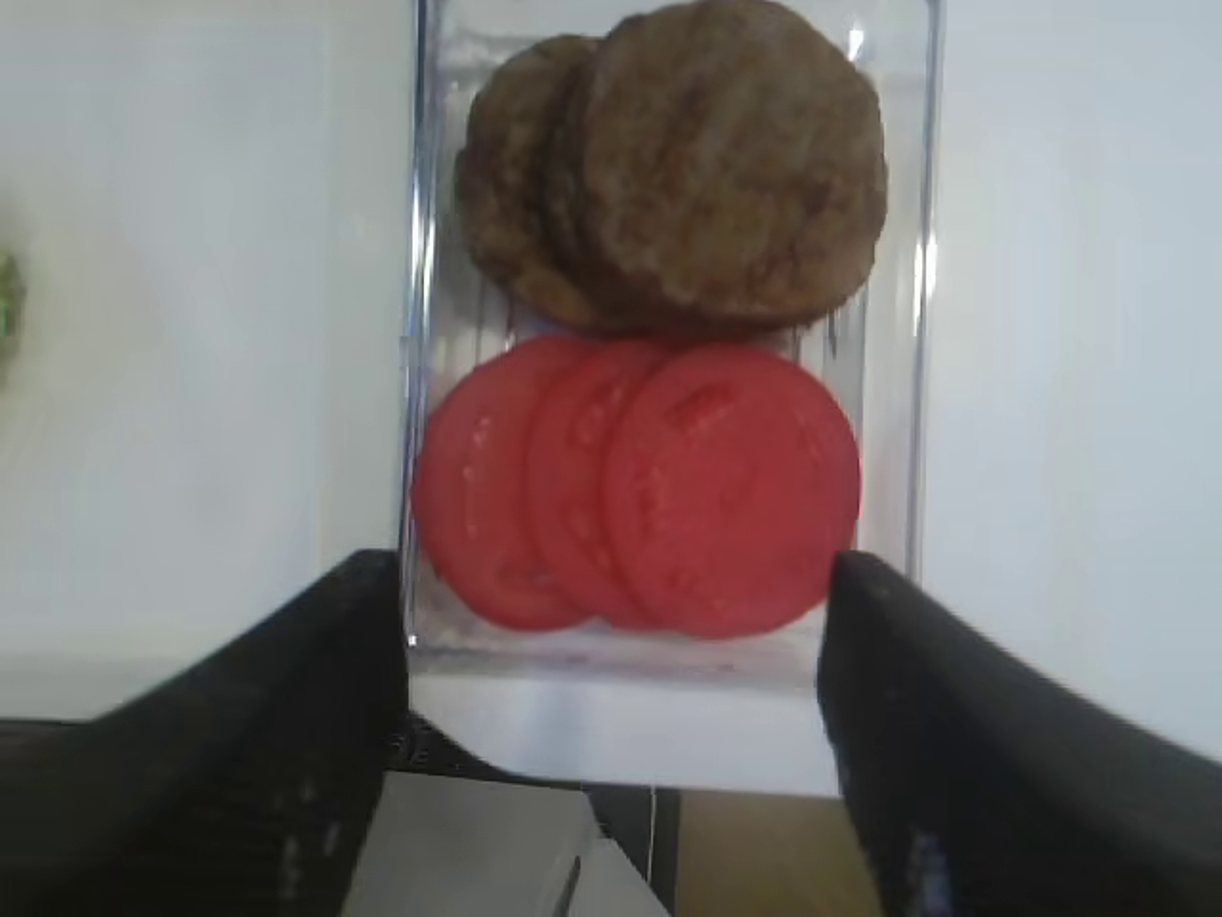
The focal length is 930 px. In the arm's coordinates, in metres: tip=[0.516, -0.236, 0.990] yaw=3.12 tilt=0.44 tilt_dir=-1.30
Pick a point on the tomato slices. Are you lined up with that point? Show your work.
Tomato slices: at (638, 486)
Going straight down, the gripper lands at: (676, 544)
Gap right in the picture ≈ -0.010 m
Gap up in the picture ≈ 0.016 m
Picture right, in the arm's axes = (cos(yaw), sin(yaw)) = (cos(3.12), sin(3.12)) = (-1.000, 0.022)
Picture up, in the arm's axes = (-sin(yaw), cos(yaw)) = (-0.022, -1.000)
Move = gap right × picture right + gap up × picture up = -0.010 × (-1.000, 0.022) + 0.016 × (-0.022, -1.000) = (0.010, -0.016) m
Goal = tip + move = (0.516, -0.236) + (0.010, -0.016) = (0.526, -0.252) m
Distance to move = √(0.010² + (-0.016)²) = 0.019 m
Lined up (within 0.02 m)? 0.019 < 0.02, so yes
